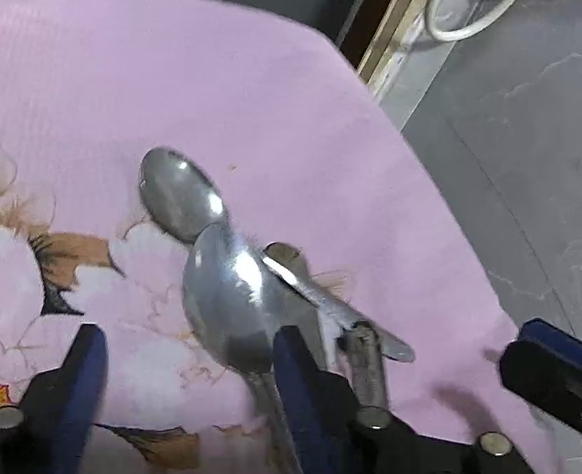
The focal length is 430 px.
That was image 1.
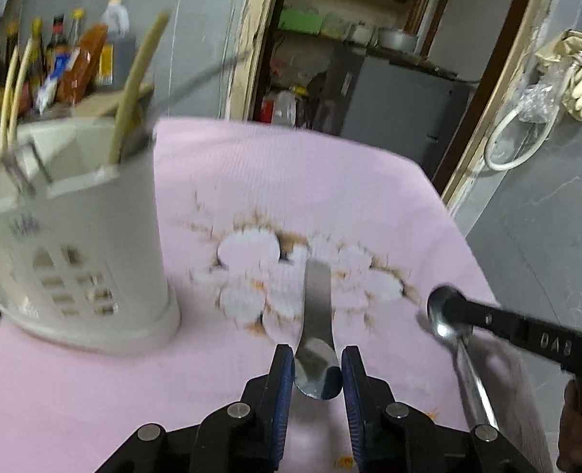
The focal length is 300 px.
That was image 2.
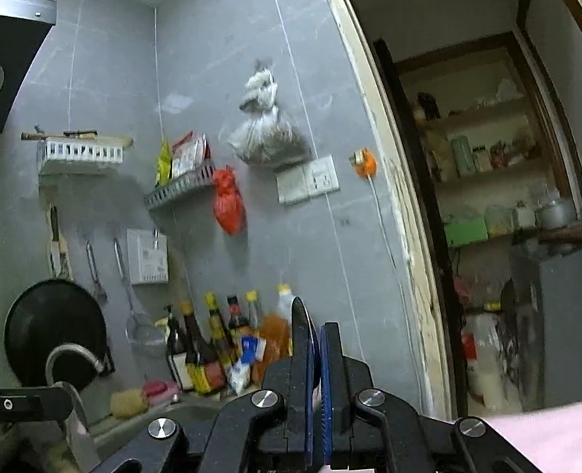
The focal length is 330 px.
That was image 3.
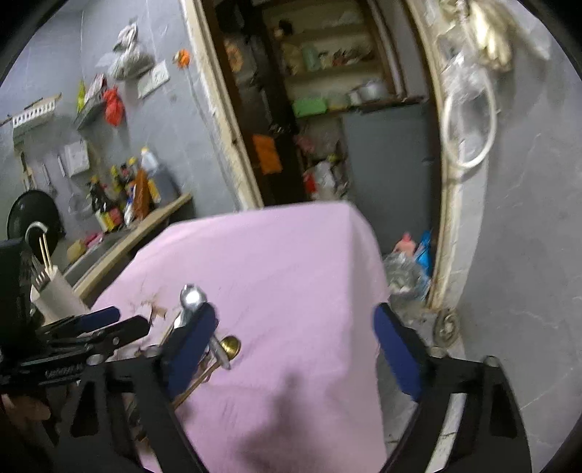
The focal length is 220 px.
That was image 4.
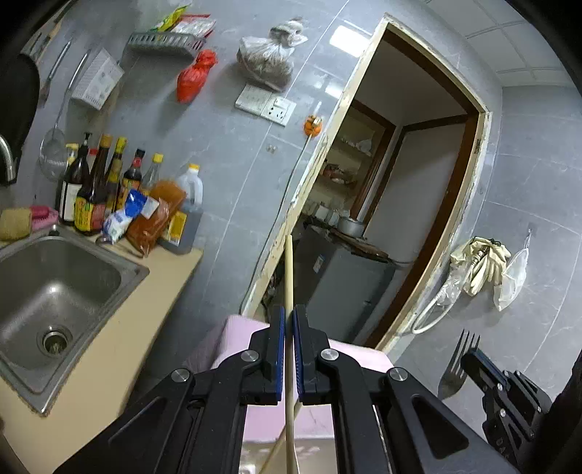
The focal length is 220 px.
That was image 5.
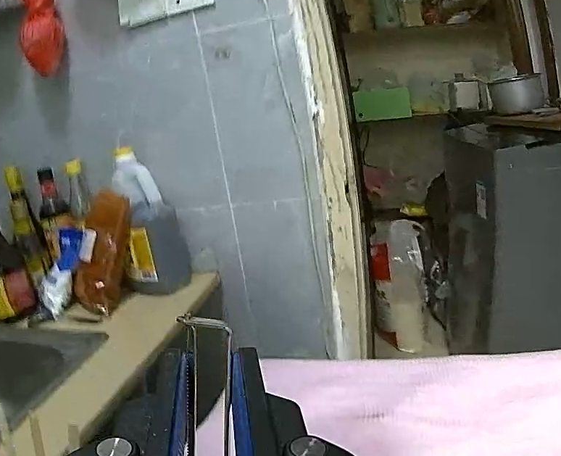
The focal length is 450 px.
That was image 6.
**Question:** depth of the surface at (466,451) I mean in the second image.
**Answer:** 2.0 in.

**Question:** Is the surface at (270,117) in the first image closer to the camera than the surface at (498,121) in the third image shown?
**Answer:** Yep.

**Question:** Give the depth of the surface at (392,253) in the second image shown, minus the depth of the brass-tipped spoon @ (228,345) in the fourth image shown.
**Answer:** 3.7 in.

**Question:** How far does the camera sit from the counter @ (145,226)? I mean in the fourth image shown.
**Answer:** 24.8 in.

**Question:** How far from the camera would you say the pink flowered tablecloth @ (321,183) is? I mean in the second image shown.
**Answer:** 13.9 in.

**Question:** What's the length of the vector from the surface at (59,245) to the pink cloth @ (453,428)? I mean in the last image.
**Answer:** 28.8 in.

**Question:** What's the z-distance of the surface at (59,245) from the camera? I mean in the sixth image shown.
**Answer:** 30.5 in.

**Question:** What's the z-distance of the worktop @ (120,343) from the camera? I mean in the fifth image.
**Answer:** 9.9 in.

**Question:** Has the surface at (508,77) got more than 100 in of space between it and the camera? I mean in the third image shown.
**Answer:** Nope.

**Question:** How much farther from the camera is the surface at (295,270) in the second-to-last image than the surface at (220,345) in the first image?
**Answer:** 56.5 in.

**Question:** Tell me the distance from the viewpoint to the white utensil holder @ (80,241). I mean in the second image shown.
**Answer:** 4.0 in.

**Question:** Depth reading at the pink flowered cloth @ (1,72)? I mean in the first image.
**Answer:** 6.8 in.

